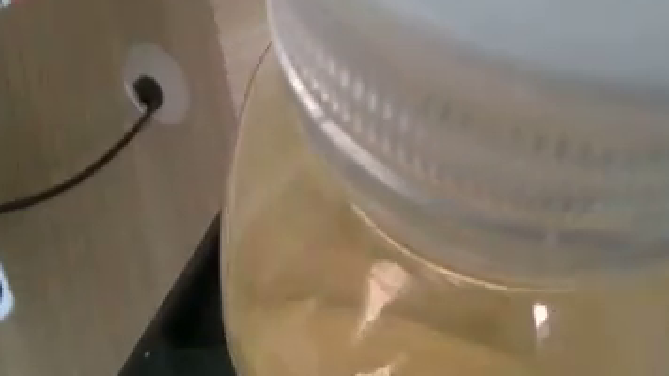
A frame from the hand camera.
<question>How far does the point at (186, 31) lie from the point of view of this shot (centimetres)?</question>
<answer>50.5 centimetres</answer>
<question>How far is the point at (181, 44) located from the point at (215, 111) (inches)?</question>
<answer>2.5 inches</answer>
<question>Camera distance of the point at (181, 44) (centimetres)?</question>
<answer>50.8 centimetres</answer>
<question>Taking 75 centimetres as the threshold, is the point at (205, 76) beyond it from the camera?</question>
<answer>no</answer>
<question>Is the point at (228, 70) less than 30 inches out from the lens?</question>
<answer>yes</answer>
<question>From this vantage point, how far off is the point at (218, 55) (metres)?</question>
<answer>0.494 metres</answer>
